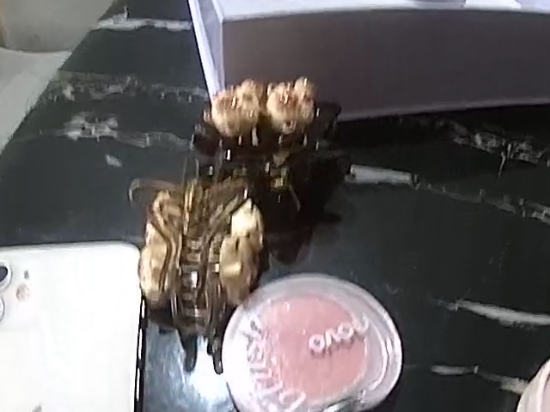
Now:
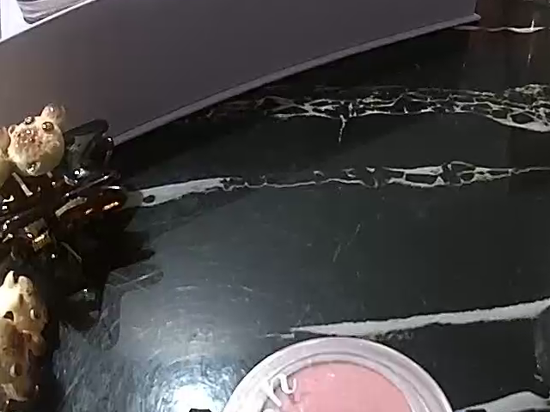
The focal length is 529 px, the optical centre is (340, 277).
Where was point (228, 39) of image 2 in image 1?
[433, 68]
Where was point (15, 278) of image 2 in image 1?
[251, 207]
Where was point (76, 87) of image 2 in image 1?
[314, 68]
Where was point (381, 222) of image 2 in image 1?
[523, 243]
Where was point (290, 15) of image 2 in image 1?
[482, 63]
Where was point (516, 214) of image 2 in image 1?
out of view
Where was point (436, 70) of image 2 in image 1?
out of view
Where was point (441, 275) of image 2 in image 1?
out of view
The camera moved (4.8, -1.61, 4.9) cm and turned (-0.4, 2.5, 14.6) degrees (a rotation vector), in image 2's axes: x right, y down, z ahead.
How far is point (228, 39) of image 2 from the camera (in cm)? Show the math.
In image 1: (433, 68)
Lens distortion: too large to triangulate
Depth by eye ≈ 17.6 cm
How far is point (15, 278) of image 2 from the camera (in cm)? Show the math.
In image 1: (251, 207)
Lens distortion: too large to triangulate
Depth by eye ≈ 13.0 cm
